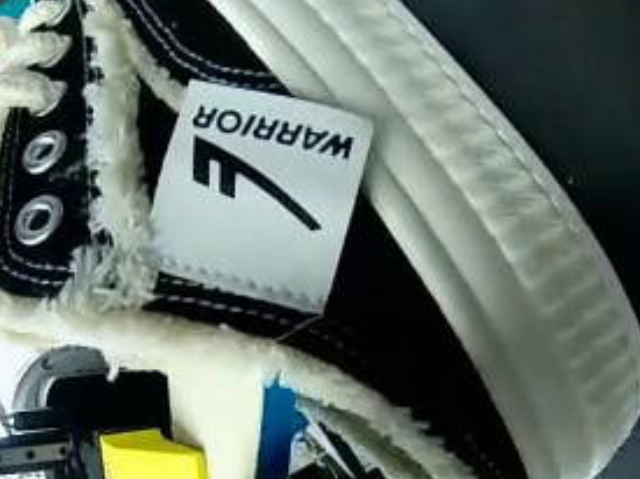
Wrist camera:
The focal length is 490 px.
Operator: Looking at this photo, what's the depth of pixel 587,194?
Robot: 8.3 cm
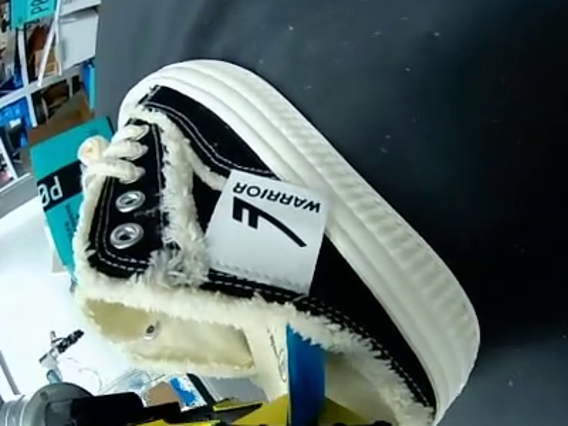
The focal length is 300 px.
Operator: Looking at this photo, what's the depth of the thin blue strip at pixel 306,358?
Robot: 8.5 cm
